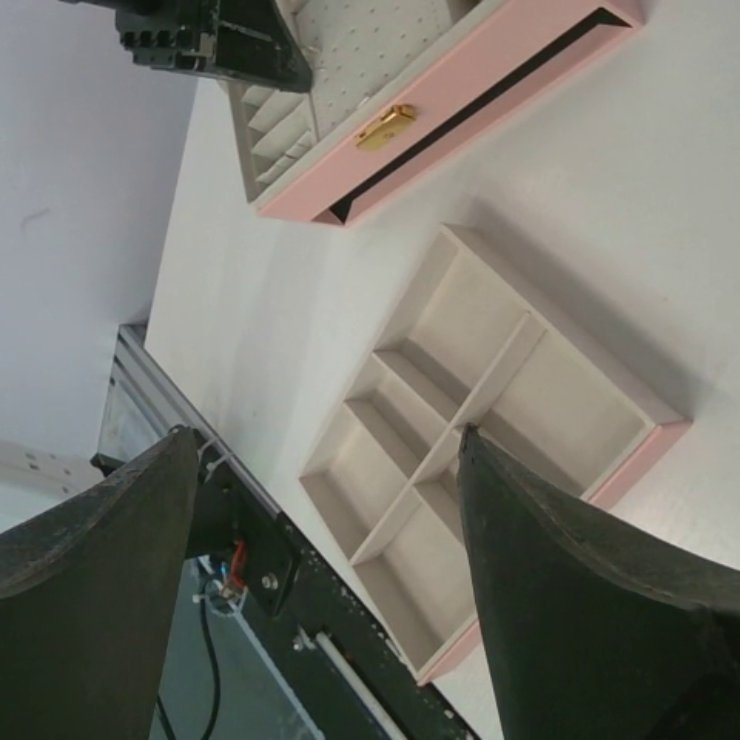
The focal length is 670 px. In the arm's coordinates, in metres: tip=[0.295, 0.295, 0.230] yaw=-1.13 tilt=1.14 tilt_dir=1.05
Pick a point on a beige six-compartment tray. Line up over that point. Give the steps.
Beige six-compartment tray: at (483, 361)
Going straight down, the gripper lands at: (725, 394)
Gap right in the image ≈ -0.128 m
Gap up in the image ≈ 0.011 m
Image right, in the arm's axes = (cos(yaw), sin(yaw)) = (cos(-1.13), sin(-1.13)) = (0.427, -0.904)
Image up, in the arm's axes = (-sin(yaw), cos(yaw)) = (0.904, 0.427)
Move = gap right × image right + gap up × image up = -0.128 × (0.427, -0.904) + 0.011 × (0.904, 0.427) = (-0.045, 0.120) m
New position = tip + move = (0.295, 0.295) + (-0.045, 0.120) = (0.250, 0.415) m
Length of the move = √((-0.045)² + 0.120²) = 0.128 m
Lined up before the move (within 0.02 m)? 0.128 ≥ 0.02, so no
